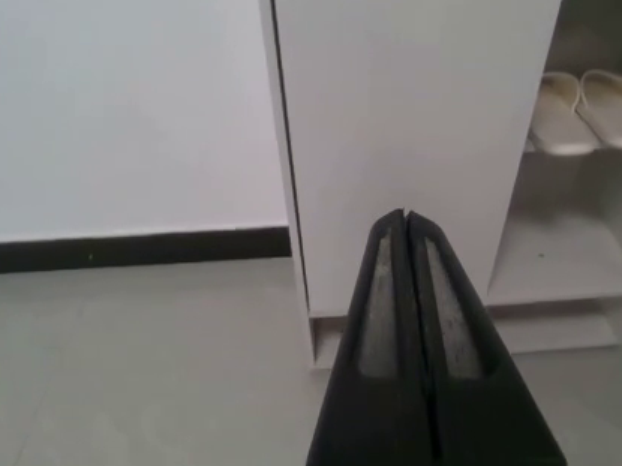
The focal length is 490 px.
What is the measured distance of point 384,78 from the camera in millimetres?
439

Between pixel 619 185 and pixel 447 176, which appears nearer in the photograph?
pixel 447 176

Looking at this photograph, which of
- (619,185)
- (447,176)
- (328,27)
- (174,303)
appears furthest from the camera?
(174,303)

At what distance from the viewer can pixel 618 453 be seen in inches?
24.83

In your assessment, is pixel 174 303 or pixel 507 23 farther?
pixel 174 303

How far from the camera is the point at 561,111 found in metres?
0.597

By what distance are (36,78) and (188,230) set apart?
313mm

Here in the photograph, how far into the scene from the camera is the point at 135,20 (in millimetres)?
675

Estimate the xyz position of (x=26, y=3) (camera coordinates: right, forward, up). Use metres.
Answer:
(-0.355, 0.666, 0.288)

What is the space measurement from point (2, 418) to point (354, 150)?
66.3cm

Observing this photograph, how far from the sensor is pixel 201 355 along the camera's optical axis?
800 millimetres

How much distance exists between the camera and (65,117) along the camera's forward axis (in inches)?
30.07

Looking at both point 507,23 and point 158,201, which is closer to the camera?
point 507,23

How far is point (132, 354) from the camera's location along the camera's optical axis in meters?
0.815

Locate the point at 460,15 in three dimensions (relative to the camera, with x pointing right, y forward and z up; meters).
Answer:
(0.127, 0.407, 0.184)

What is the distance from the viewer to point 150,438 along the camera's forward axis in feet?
2.327

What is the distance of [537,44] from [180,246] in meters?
0.683

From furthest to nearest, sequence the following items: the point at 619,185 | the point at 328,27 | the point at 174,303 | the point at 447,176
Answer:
the point at 174,303 → the point at 619,185 → the point at 447,176 → the point at 328,27

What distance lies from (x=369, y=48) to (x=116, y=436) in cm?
62.4

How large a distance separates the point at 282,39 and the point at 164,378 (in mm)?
566

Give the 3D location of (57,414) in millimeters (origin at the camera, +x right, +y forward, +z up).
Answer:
(-367, 751, -266)

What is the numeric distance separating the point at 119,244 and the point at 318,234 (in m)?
0.497

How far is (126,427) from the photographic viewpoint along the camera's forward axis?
2.377 feet
